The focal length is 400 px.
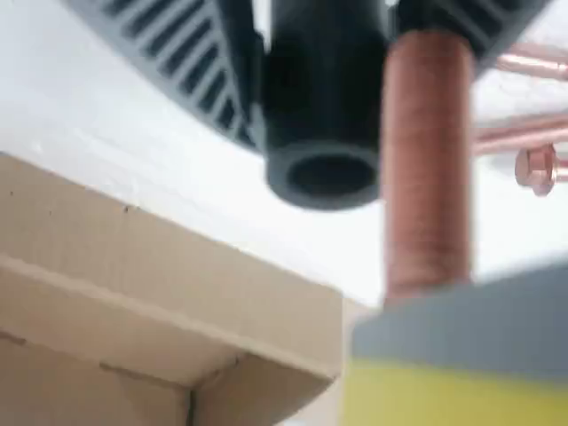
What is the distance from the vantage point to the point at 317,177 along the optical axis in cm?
11.8

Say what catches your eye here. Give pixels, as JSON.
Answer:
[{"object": "black sleeve", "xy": [324, 98]}]

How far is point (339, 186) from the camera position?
117 mm
